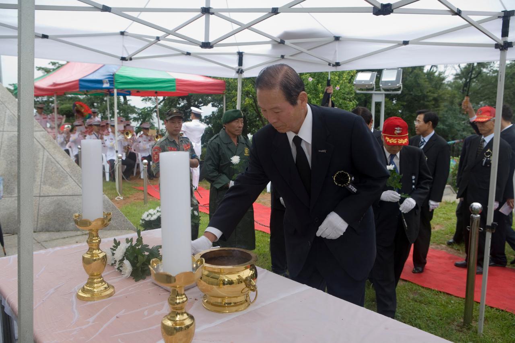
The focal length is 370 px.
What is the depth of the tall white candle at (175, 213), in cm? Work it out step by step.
Edge pixels: (173, 151), (176, 274)
Physical span ~ 29.6 cm
Span in the image = sqrt((176 - 173)**2 + (274 - 151)**2) = 123 px
Depth = focal length * physical span / span in the image = 370 * 29.6 / 123 = 89.0 cm
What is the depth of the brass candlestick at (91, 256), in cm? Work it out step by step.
Edge pixels: (92, 220), (96, 301)
Physical span ~ 31.5 cm
Span in the image = sqrt((96 - 92)**2 + (301 - 220)**2) = 81 px
Depth = focal length * physical span / span in the image = 370 * 31.5 / 81 = 143.9 cm
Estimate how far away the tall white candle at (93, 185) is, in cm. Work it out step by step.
Edge pixels: (91, 139), (92, 220)
Physical span ~ 31.7 cm
Span in the image = sqrt((92 - 91)**2 + (220 - 139)**2) = 81 px
Depth = focal length * physical span / span in the image = 370 * 31.7 / 81 = 144.8 cm
